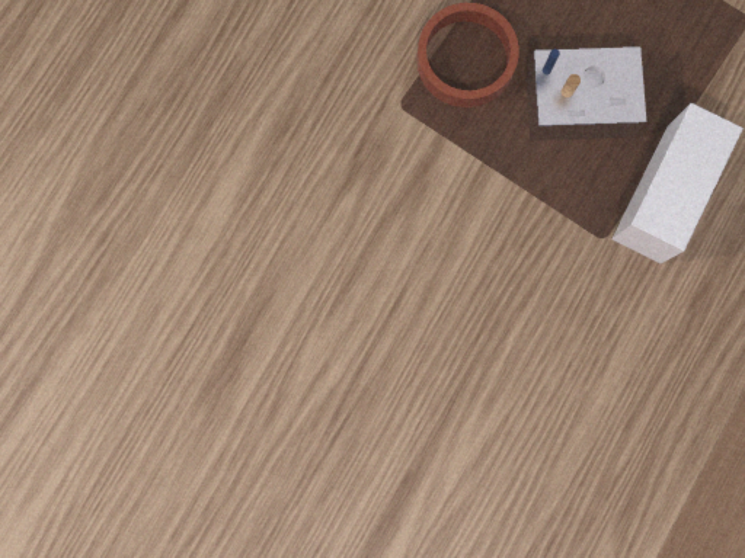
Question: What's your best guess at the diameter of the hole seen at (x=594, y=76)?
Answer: 0.02 m

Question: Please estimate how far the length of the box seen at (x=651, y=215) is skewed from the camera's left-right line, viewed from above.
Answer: 62°

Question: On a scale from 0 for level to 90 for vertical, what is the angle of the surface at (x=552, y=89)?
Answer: 0°

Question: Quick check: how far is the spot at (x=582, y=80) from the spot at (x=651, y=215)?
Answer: 0.14 m

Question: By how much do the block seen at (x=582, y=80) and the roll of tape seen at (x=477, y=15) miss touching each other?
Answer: 0.01 m

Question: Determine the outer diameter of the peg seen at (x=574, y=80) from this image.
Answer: 0.01 m

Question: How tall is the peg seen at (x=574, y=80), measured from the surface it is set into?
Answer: 0.03 m

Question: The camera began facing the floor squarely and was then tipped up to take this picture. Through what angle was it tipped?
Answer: 8°

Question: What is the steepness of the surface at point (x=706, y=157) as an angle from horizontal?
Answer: 0°

